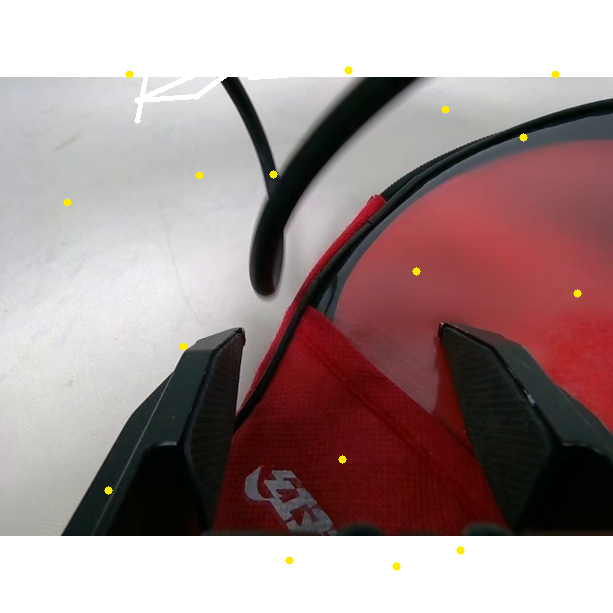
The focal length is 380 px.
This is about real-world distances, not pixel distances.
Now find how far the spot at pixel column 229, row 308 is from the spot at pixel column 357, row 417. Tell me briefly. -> Roughly 0.061 meters in a straight line.
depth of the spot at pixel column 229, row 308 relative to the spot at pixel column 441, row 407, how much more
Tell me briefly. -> Approximately 0.036 meters.
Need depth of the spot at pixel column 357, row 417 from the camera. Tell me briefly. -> Close to 0.091 meters.
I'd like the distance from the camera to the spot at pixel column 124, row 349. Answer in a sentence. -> It's about 0.129 meters away.
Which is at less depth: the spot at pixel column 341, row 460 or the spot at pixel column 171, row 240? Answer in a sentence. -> The spot at pixel column 341, row 460 is nearer.
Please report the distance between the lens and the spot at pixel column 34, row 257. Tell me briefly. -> Maybe 0.159 meters.
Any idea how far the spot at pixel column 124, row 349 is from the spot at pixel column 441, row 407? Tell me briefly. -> approx 0.104 meters
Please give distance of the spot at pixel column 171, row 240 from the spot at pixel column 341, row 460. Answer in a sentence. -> It comes to 0.112 meters.
